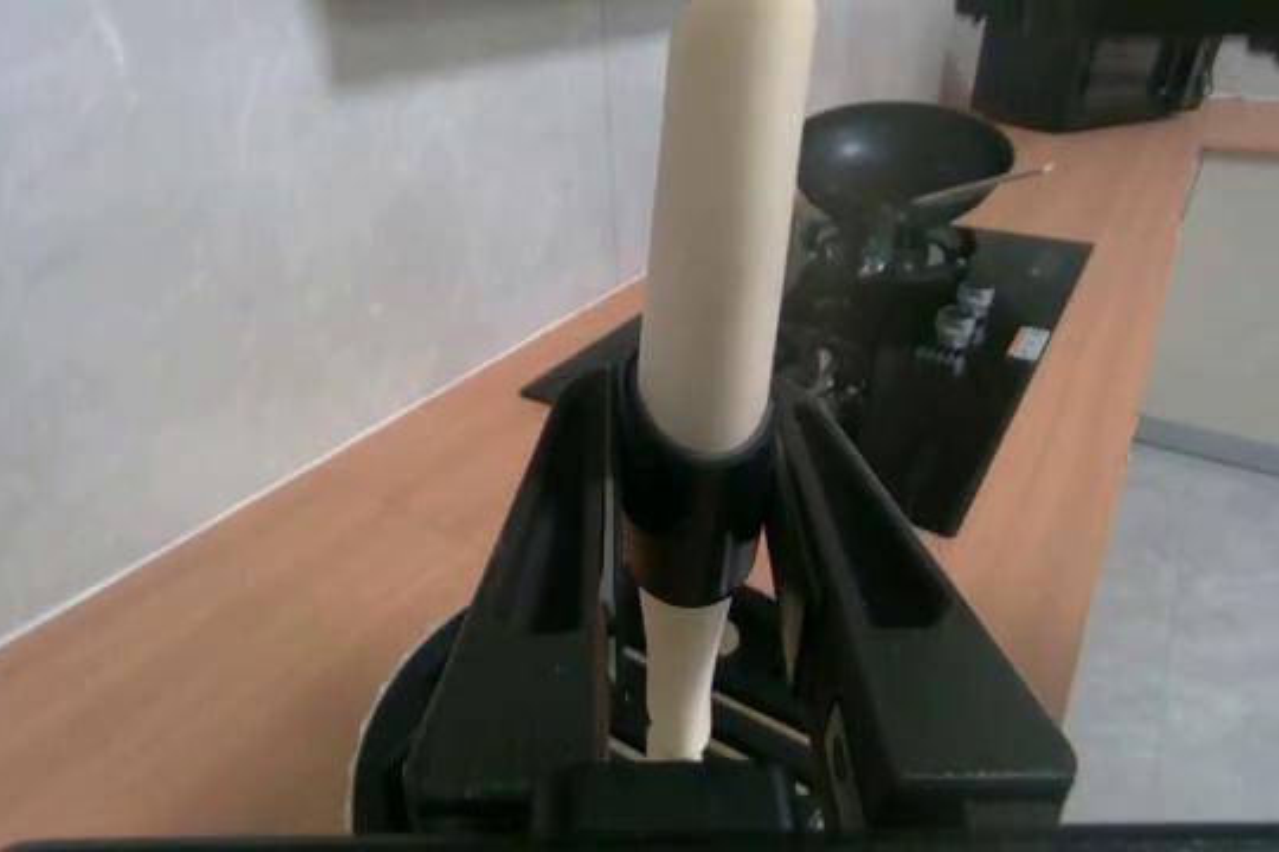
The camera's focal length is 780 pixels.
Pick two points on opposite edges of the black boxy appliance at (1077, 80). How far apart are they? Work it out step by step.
Real span ~ 52.7 cm
Edge pixels: (976, 72), (1210, 91)
Span in pixels = sqrt((1210 - 976)**2 + (91 - 72)**2) = 235 px
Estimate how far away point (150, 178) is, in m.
0.52
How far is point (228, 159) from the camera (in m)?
0.56
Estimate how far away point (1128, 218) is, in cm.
118.1
